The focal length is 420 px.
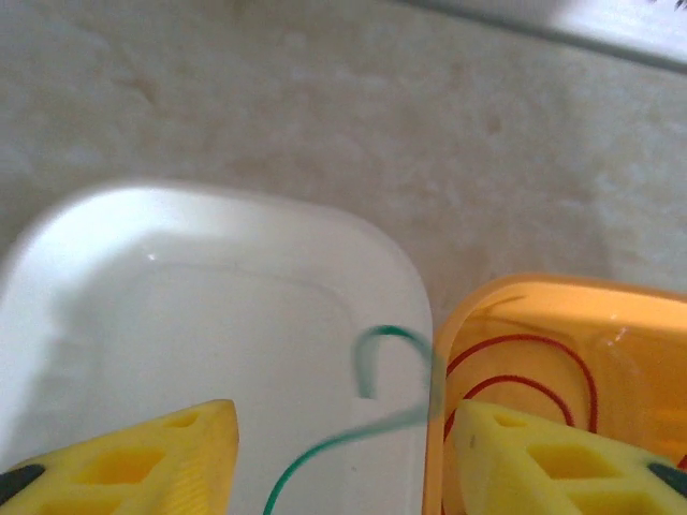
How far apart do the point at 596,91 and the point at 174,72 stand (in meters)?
0.293

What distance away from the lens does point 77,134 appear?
0.236 meters

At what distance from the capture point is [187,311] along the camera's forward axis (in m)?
0.215

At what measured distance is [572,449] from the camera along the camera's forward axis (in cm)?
7.1

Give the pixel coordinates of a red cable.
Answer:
(512, 378)

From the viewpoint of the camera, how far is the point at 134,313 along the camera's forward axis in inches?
8.25

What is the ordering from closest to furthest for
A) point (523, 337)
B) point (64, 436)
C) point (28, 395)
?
point (28, 395), point (64, 436), point (523, 337)

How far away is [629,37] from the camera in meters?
0.318

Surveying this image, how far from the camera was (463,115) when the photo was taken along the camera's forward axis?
0.281 meters

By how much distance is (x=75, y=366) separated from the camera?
0.639ft

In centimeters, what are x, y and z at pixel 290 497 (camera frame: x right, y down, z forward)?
(-2.5, 11.2, 20.0)

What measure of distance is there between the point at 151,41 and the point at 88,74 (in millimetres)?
43

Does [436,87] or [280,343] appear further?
[436,87]

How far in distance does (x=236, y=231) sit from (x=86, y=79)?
0.477ft

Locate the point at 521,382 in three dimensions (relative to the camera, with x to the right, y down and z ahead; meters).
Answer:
(0.099, 0.067, 0.234)

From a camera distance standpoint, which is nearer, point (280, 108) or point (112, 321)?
point (112, 321)

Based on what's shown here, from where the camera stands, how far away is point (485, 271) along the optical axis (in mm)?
253

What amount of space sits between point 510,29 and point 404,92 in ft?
0.360
